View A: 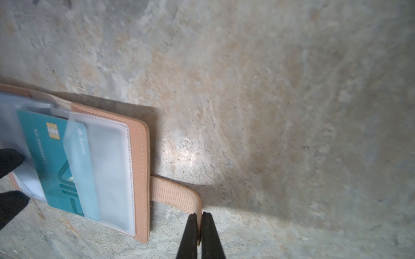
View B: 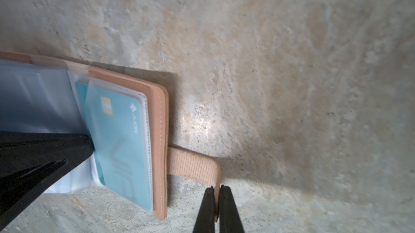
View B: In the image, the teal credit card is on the left.
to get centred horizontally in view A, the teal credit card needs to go right.
